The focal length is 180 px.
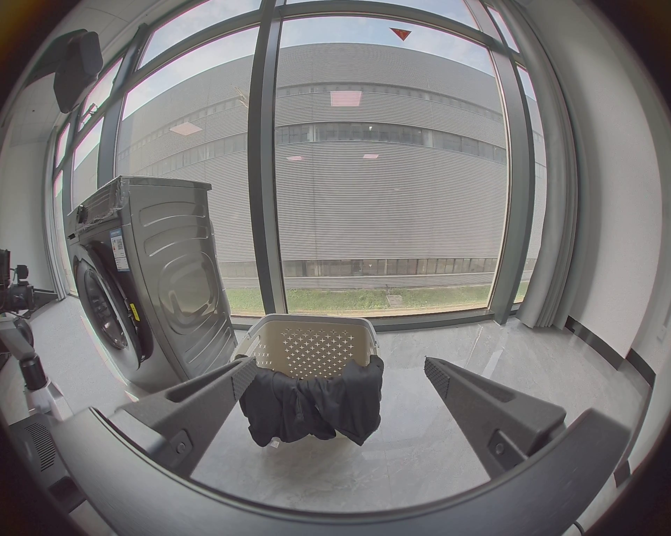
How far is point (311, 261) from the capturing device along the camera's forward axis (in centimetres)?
97.9

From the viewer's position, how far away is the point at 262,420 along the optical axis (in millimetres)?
348

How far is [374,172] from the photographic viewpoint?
32.66 inches

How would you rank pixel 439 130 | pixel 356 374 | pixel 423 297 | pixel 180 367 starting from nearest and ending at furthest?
pixel 356 374
pixel 180 367
pixel 439 130
pixel 423 297

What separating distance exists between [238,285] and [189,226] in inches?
22.50

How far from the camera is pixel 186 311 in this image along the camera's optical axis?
49.3 cm

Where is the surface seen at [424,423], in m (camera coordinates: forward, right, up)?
(0.483, 0.318, -0.558)

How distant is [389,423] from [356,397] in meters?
0.373

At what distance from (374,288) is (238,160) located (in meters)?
1.030

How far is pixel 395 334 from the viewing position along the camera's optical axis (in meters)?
1.009

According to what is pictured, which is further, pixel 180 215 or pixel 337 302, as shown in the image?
pixel 337 302

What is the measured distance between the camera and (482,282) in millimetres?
1029

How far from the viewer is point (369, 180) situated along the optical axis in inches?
33.23

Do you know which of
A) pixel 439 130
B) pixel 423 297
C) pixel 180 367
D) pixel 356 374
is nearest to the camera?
pixel 356 374

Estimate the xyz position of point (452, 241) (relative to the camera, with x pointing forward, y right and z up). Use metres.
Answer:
(0.943, 0.678, 0.156)

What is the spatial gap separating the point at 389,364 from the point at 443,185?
3.185ft

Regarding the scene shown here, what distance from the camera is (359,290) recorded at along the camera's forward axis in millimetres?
1036

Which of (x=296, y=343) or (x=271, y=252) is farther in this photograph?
(x=271, y=252)

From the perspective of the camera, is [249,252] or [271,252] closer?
[271,252]

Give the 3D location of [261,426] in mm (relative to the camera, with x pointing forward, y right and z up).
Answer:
(352, -190, -406)

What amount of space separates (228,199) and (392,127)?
93.4cm

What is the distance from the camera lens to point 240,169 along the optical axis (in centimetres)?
80.7

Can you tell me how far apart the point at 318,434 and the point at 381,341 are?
0.686 meters
